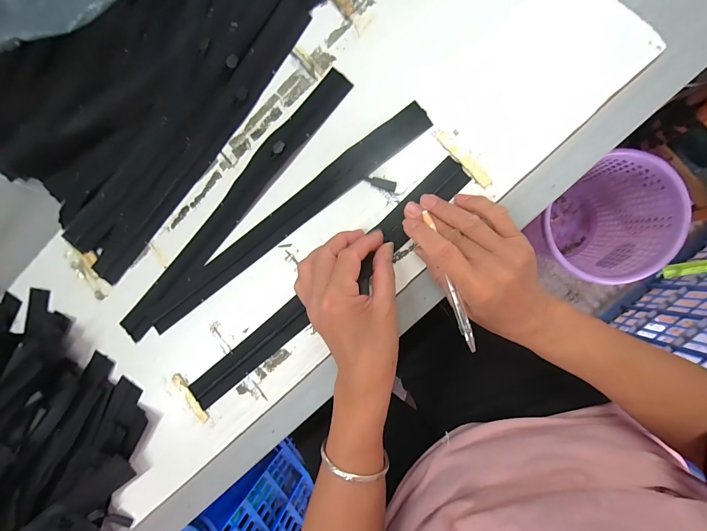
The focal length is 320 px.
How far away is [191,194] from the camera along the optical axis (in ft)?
1.151

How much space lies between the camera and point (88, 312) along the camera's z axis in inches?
14.66

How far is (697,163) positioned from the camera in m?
0.876

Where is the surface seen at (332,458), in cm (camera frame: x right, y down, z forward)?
(-1.9, 16.9, 28.5)

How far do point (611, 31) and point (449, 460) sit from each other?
1.385 feet

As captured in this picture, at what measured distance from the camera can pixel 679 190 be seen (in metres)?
0.658

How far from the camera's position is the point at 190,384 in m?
0.343

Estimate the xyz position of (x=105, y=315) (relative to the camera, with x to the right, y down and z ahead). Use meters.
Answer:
(-0.279, 0.056, 0.365)

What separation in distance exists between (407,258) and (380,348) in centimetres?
9.3

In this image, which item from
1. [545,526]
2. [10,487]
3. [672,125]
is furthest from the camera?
[672,125]

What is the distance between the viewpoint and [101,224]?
1.190 ft

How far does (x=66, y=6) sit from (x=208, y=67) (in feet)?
0.416

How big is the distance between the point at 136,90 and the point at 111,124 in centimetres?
4.3

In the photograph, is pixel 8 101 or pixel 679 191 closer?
pixel 8 101

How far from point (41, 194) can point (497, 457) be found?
57.9 cm

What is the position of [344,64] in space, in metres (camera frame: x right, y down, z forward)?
(-0.008, -0.199, 0.322)

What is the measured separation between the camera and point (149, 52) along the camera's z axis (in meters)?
0.327

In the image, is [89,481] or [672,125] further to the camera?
[672,125]

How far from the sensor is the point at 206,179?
0.347 m

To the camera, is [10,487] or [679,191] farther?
[679,191]

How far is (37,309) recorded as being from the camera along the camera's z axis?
0.383m

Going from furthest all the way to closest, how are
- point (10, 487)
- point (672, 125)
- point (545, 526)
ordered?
1. point (672, 125)
2. point (10, 487)
3. point (545, 526)

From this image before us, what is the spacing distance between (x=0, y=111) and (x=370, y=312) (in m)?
0.469
